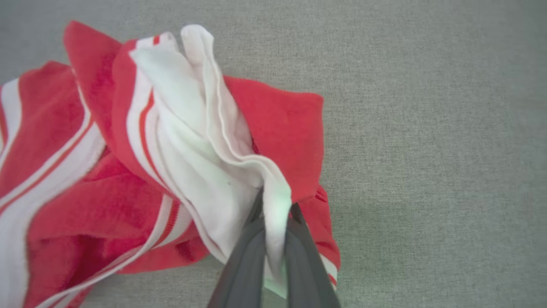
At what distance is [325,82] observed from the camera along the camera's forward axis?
0.165 m

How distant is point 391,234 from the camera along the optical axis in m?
0.134

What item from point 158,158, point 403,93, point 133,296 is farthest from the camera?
point 403,93

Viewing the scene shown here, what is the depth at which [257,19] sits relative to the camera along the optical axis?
0.619 ft

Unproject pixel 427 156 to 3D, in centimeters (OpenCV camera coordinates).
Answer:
(11.1, 0.2, 14.8)

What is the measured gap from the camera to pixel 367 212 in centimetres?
13.7

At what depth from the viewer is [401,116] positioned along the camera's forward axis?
157mm

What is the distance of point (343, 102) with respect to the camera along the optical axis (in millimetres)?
160

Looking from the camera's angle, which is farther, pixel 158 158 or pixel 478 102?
pixel 478 102

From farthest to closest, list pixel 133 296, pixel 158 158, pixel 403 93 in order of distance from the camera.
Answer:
pixel 403 93 > pixel 133 296 > pixel 158 158

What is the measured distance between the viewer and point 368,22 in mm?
188

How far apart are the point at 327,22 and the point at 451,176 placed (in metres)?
0.159

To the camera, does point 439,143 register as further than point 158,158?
Yes

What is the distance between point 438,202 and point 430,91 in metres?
0.087

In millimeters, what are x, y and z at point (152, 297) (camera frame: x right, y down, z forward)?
(-74, 88, 127)

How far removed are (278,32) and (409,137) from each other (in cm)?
13.7

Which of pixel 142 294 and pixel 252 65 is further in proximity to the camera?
pixel 252 65

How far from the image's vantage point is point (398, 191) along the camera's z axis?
14.1cm

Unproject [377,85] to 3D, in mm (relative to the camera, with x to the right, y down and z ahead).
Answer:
(83, -54, 165)

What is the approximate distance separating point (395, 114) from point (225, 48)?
5.76 inches

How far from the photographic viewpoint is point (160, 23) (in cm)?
19.0

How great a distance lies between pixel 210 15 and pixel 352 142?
0.170m

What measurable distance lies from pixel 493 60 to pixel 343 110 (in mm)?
158
